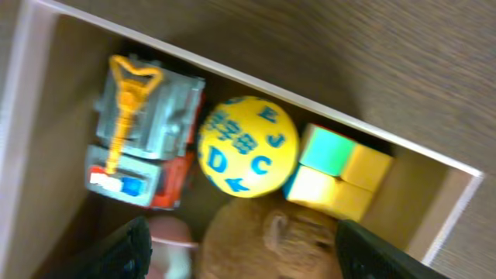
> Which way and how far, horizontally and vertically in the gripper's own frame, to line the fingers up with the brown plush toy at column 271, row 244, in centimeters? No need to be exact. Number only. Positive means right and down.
(1, 4)
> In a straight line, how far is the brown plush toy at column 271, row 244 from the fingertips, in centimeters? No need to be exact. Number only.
6
